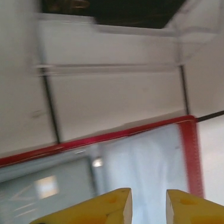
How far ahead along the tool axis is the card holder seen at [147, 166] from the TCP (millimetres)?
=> 68 mm.
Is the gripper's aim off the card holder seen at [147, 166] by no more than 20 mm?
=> No.
